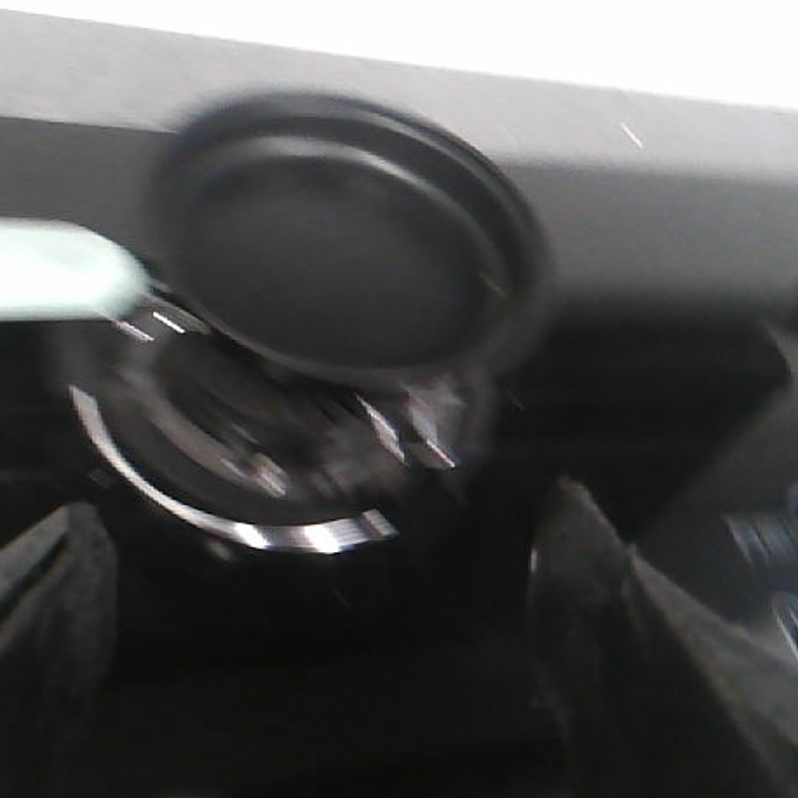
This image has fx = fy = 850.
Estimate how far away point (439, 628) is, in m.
0.33
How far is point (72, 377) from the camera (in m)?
0.32
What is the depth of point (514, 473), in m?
0.38
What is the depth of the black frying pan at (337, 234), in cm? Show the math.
Real span ~ 15.3 cm
Edge pixels: (156, 203), (547, 281)
Apparent span = sqrt((547 - 156)**2 + (281 - 203)**2) = 399 px
Distance from the camera = focal length * real span / apparent span = 850 * 15.3 / 399 = 32.6 cm
